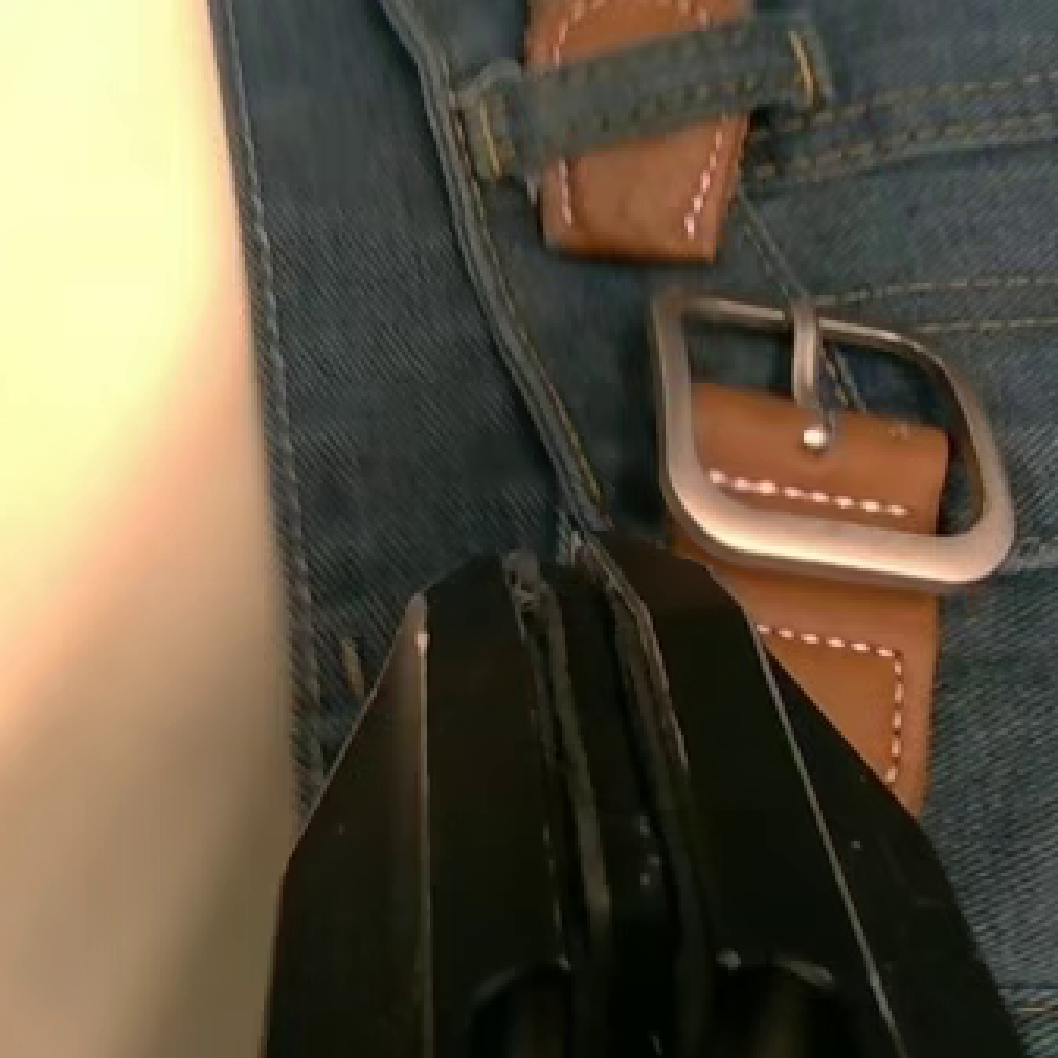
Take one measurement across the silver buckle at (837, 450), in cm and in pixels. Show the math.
Actual size ≈ 3.8 cm
Endpoints: (659, 416), (1005, 483)
Size in pixels = √((1005 − 659)² + (483 − 416)²) = 352 px
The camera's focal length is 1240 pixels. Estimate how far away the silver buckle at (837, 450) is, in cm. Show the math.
Depth = focal length × actual size / size in pixels = 1240 × 3.8 / 352 = 13.4 cm
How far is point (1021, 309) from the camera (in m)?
0.156
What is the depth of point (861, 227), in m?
0.162
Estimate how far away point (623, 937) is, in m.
0.059
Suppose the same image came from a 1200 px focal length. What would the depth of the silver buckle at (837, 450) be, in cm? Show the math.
Depth = focal length × actual size / size in pixels = 1200 × 3.8 / 352 = 13.0 cm
